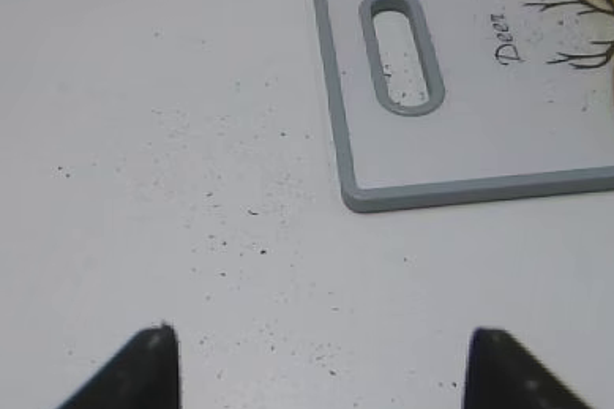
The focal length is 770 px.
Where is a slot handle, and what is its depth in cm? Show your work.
Pixel: (401, 54)
Opposite edges: (368, 59), (433, 46)
Span in the image = √((433 − 368)² + (59 − 46)²) = 66 px
True span ≈ 4.1 cm
Depth = focal length × true span / span in the image = 770 × 4.1 / 66 = 47.8 cm
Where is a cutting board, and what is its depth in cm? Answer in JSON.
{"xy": [556, 180], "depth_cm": 40.9}
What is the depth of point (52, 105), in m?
0.468
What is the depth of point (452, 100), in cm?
44.8
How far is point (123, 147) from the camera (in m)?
0.444
